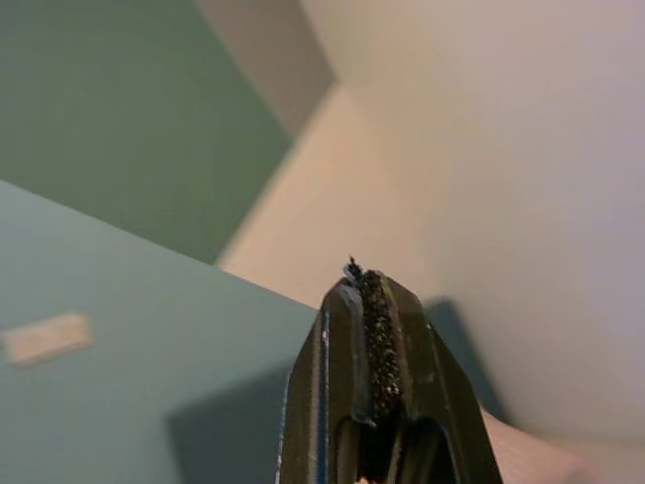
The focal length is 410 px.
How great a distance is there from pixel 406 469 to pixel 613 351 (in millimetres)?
932

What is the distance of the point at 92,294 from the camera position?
88.1 centimetres

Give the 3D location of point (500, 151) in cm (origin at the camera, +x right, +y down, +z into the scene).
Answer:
(37.1, -17.9, 84.0)

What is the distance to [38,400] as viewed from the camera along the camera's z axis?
2.674ft

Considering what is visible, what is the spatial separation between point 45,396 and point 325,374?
97.1 cm

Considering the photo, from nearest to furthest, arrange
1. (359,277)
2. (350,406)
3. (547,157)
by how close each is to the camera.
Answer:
1. (350,406)
2. (359,277)
3. (547,157)

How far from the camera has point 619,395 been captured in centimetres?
80.8

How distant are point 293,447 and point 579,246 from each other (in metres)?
0.89

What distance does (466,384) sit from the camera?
0.08m

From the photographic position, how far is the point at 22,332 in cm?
83.3

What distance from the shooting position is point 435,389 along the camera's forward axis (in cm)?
7.1

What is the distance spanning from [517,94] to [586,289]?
40.7cm

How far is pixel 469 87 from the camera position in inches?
33.02

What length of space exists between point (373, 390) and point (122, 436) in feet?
3.08

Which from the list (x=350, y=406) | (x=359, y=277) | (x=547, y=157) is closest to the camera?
(x=350, y=406)

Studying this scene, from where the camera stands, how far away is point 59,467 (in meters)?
0.80

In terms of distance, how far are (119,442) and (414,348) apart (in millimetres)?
945

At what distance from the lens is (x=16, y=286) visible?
0.84 metres

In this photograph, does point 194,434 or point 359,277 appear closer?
point 359,277

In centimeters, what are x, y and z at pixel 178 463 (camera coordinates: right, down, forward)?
(-28.8, 45.8, 83.3)

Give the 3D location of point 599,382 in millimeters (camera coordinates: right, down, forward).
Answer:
(571, 294, 833)

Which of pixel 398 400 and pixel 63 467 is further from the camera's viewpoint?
pixel 63 467

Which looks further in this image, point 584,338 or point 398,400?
point 584,338
